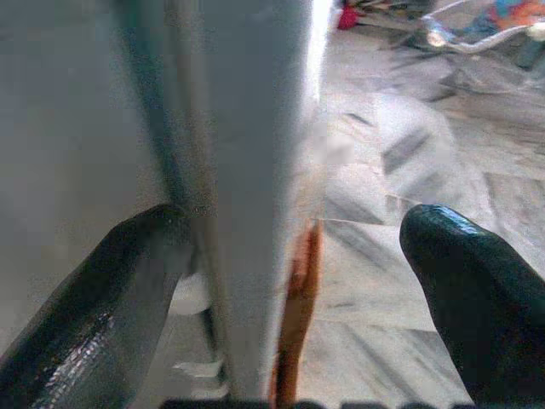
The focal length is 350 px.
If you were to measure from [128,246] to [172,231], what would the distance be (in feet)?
0.052

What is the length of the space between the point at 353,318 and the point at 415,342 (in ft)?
0.507

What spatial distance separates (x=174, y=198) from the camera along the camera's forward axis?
0.106 meters

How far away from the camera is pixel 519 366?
2.34 inches

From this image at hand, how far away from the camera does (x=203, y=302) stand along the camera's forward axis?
15.1 centimetres

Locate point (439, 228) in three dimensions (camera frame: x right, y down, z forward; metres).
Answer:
(0.040, 0.006, 0.085)

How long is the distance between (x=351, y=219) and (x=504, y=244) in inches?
39.01

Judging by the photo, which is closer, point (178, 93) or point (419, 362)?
point (178, 93)

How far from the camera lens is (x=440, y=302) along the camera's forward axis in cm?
8.4

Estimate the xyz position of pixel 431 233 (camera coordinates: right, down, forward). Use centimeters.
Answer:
(4.0, 0.7, 8.8)

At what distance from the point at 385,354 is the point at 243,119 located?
858mm

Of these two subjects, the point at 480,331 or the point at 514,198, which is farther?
the point at 514,198

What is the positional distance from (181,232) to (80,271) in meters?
0.028

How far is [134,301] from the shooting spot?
0.068 meters

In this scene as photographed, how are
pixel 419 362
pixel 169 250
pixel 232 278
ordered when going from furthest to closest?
1. pixel 419 362
2. pixel 232 278
3. pixel 169 250

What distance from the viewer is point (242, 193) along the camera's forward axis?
3.91 inches

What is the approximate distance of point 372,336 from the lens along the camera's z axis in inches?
32.86

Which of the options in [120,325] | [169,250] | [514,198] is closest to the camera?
[120,325]

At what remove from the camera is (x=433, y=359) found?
80.9 cm

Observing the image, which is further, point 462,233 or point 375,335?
point 375,335

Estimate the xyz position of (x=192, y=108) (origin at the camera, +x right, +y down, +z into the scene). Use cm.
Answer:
(-1.9, -2.2, 8.0)

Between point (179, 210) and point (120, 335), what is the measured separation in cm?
3.7

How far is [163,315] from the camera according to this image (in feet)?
0.288
